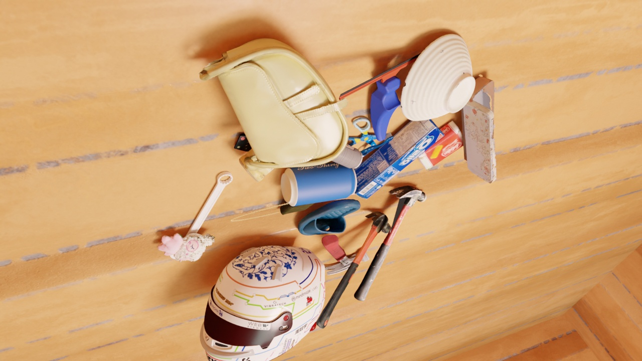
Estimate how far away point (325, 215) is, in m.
1.035
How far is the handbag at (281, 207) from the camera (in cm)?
99.0
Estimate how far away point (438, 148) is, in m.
1.048
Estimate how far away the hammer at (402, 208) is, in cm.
118.1
